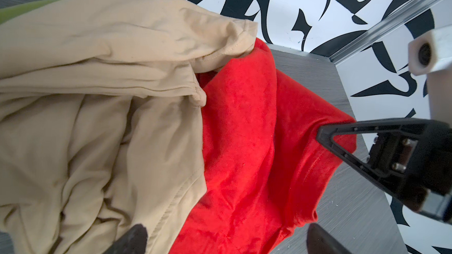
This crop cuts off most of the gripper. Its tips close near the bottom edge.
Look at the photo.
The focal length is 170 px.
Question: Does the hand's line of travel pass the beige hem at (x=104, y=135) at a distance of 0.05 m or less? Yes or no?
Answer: no

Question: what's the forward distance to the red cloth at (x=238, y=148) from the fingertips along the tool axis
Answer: Around 10.5 cm to go.

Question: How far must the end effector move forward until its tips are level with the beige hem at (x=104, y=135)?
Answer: 7.3 cm.

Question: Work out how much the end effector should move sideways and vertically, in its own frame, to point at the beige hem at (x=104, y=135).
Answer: It's 10.1 cm left and 2.2 cm up.

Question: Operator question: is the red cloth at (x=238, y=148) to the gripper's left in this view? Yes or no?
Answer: no

